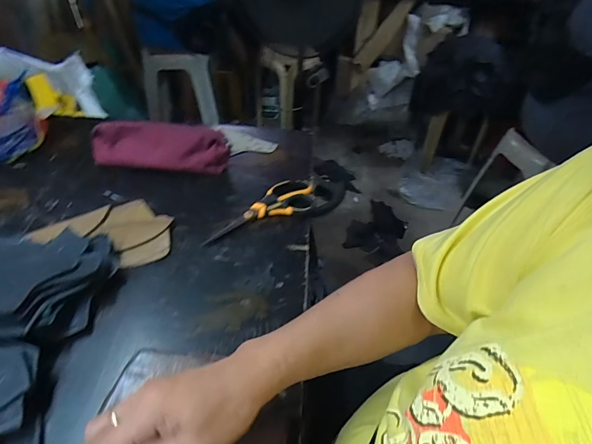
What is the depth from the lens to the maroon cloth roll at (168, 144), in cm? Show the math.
Edges: (91, 140), (229, 151)
True span parallel to the image plane ≈ 23.6 cm
Apparent span = sqrt((229 - 91)^2 + (151 - 140)^2) = 138 px
Focal length ≈ 370 px
Distance = focal length * true span / apparent span = 370 * 23.6 / 138 = 63.3 cm
